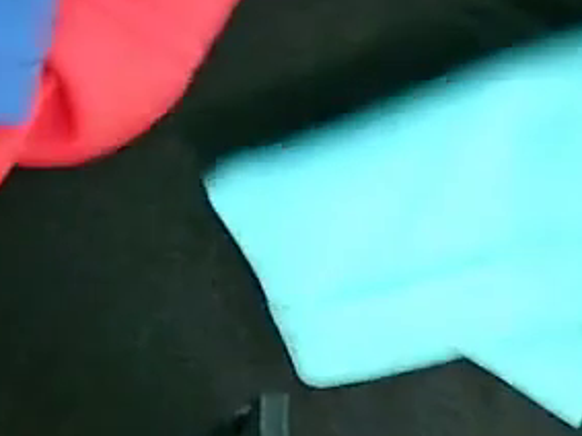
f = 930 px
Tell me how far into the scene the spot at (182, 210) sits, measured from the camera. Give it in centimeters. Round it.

20 cm

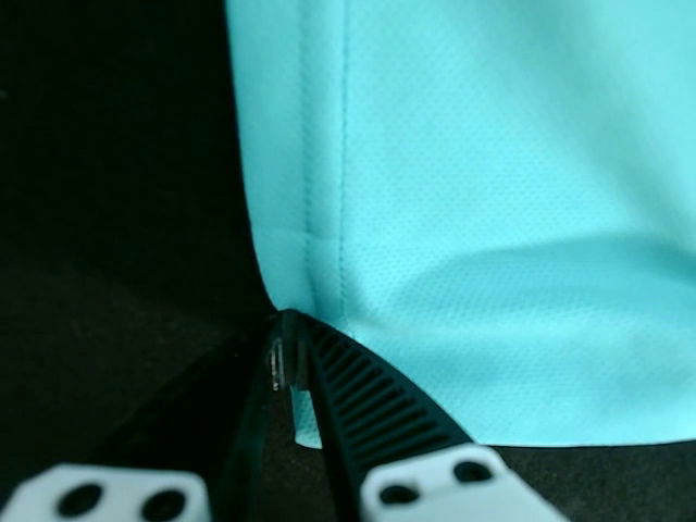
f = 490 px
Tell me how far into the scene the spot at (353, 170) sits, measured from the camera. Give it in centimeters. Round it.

13 cm

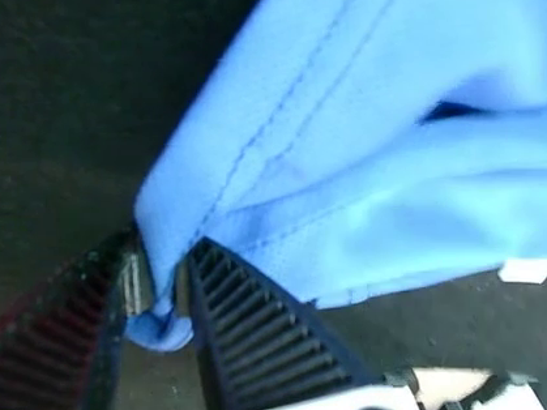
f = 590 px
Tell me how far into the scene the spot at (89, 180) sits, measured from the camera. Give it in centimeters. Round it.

17 cm

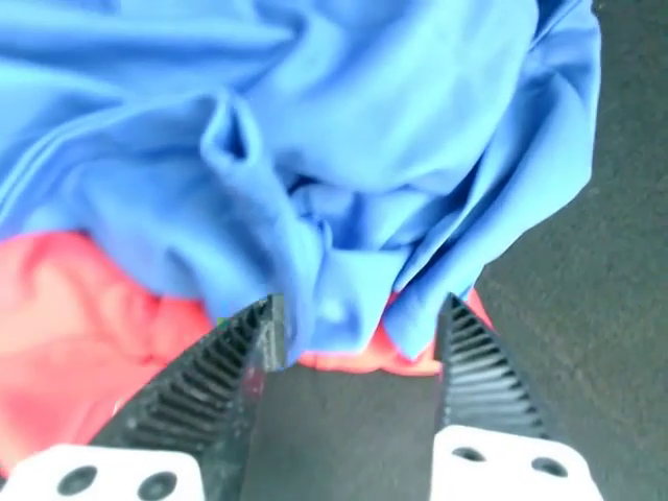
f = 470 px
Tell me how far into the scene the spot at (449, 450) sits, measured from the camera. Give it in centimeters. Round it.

8 cm

